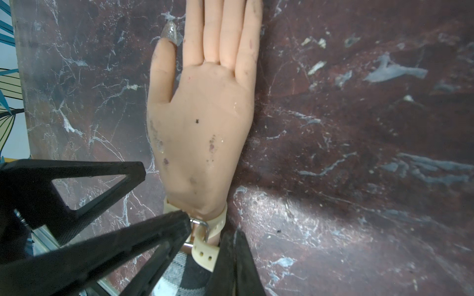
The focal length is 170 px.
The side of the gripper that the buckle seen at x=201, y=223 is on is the left.
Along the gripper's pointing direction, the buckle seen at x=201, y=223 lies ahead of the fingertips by 1.8 cm.
